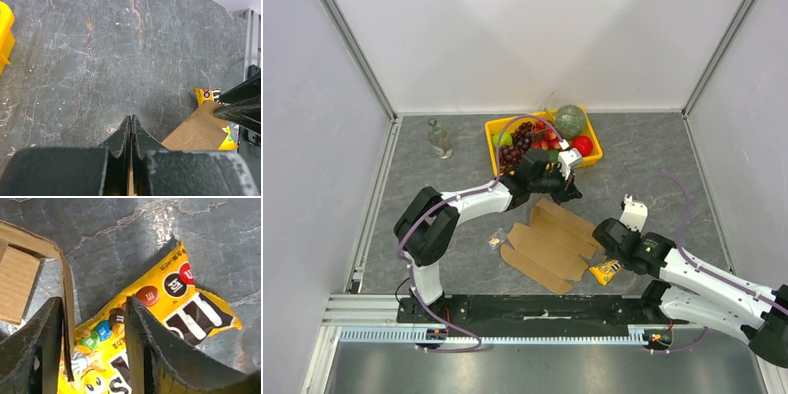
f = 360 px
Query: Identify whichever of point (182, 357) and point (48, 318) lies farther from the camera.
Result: point (48, 318)
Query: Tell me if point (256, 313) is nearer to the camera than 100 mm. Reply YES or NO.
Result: NO
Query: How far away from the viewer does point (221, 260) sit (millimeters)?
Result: approximately 217 mm
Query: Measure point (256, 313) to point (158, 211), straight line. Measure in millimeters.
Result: approximately 86 mm
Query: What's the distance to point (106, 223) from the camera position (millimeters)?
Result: approximately 210 mm
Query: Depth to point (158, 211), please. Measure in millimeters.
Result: approximately 209 mm
